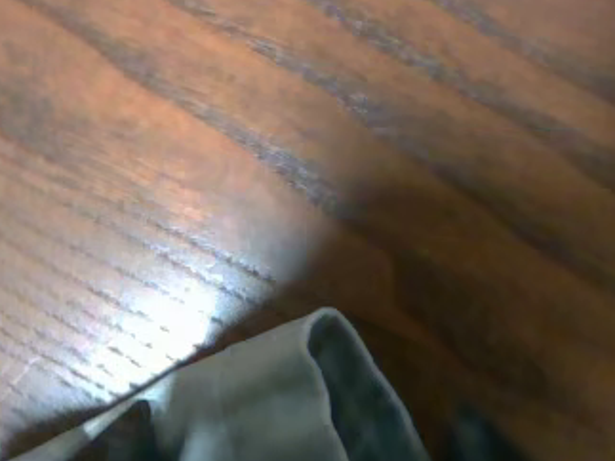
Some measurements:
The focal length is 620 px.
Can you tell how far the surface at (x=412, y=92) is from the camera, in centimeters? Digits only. 10.1
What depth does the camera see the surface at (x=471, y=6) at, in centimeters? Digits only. 9.9
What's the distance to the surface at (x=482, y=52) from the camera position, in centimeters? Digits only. 9.9
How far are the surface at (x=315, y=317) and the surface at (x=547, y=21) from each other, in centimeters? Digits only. 5.9
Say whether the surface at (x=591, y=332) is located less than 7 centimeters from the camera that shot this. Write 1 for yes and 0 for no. 0
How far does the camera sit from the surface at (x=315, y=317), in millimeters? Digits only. 96
